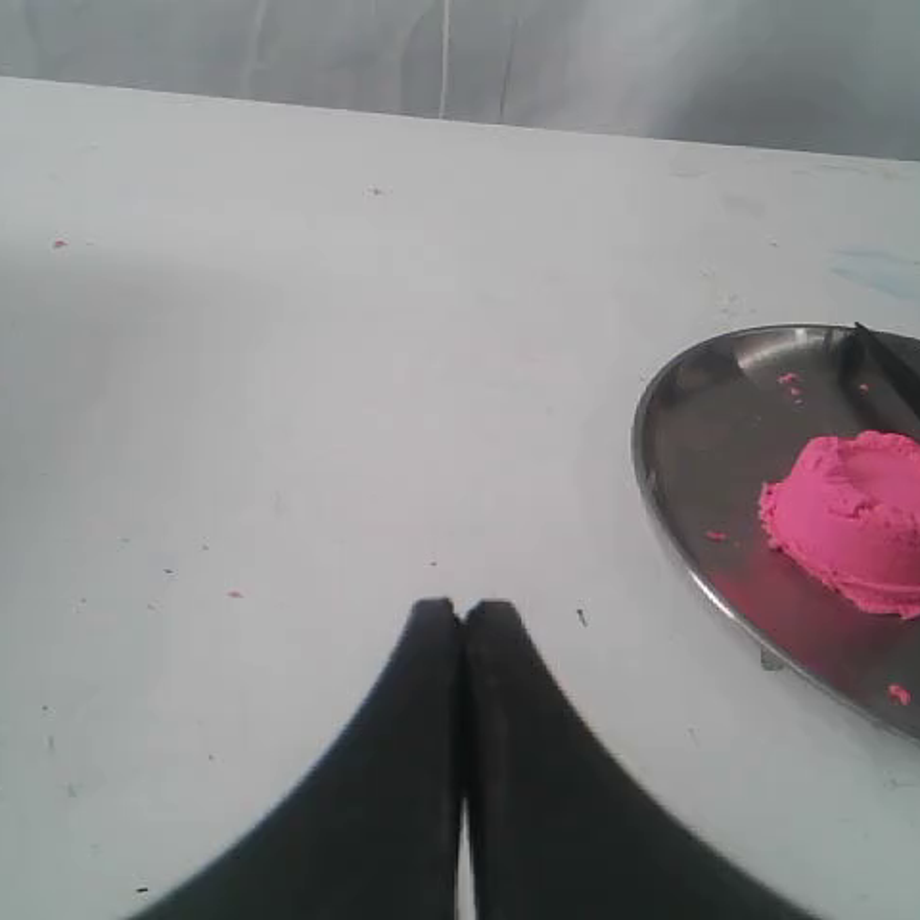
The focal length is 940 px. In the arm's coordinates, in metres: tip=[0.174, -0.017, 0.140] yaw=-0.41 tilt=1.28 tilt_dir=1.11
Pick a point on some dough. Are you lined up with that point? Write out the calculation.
Dough: at (869, 520)
Where the gripper would land if it went straight down: below the picture
Offset right in the picture ≈ 0.163 m
Offset up in the picture ≈ 0.166 m
Picture right, in the arm's axes = (cos(yaw), sin(yaw)) = (cos(-0.41), sin(-0.41)) = (0.917, -0.399)
Picture up, in the arm's axes = (-sin(yaw), cos(yaw)) = (0.399, 0.917)
Move = offset right × picture right + offset up × picture up = 0.163 × (0.917, -0.399) + 0.166 × (0.399, 0.917) = (0.216, 0.087) m
Goal = tip + move = (0.174, -0.017) + (0.216, 0.087) = (0.390, 0.070) m
Length of the move = √(0.216² + 0.087²) = 0.233 m
Lined up (within 0.02 m)? 0.233 ≥ 0.02, so no
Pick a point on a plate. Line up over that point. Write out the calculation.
Plate: at (685, 516)
Where the gripper would land if it went straight down: below the picture
Offset right in the picture ≈ 0.114 m
Offset up in the picture ≈ 0.194 m
Picture right, in the arm's axes = (cos(yaw), sin(yaw)) = (cos(-0.41), sin(-0.41)) = (0.917, -0.399)
Picture up, in the arm's axes = (-sin(yaw), cos(yaw)) = (0.399, 0.917)
Move = offset right × picture right + offset up × picture up = 0.114 × (0.917, -0.399) + 0.194 × (0.399, 0.917) = (0.182, 0.132) m
Goal = tip + move = (0.174, -0.017) + (0.182, 0.132) = (0.356, 0.115) m
Length of the move = √(0.182² + 0.132²) = 0.225 m
Lined up to begin with (within 0.02 m)? 0.225 ≥ 0.02, so no
